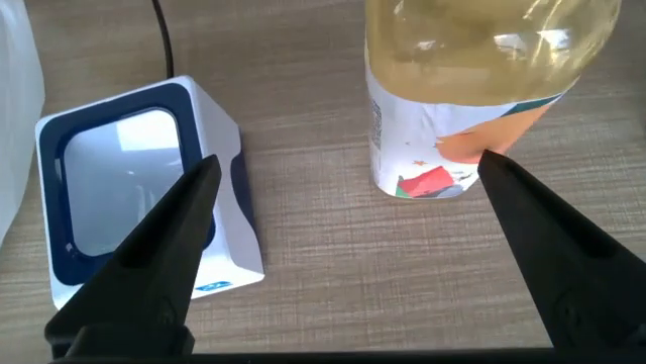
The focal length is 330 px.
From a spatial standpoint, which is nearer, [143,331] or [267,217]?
[143,331]

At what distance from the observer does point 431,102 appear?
0.312 feet

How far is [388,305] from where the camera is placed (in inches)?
7.57

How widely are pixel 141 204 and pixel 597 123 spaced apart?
0.915ft

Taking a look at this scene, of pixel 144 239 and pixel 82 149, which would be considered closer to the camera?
pixel 144 239

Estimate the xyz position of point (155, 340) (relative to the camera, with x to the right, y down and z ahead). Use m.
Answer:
(-0.033, 0.032, 0.065)

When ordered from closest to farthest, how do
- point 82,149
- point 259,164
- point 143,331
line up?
point 143,331 < point 82,149 < point 259,164

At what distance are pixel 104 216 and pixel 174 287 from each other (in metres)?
0.118

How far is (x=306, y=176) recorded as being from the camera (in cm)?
22.1

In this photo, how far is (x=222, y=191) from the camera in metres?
0.169

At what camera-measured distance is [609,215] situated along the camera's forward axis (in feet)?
0.643

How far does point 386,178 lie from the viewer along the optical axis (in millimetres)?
175

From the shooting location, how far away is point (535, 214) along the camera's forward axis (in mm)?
87

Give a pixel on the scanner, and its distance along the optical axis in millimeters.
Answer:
(141,202), 169 millimeters

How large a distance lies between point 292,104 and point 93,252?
149 mm

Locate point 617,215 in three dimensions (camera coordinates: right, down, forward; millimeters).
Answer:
(177, 21, 196)

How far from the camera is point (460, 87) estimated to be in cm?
8.8

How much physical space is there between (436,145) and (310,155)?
117 millimetres

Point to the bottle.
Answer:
(474, 101)
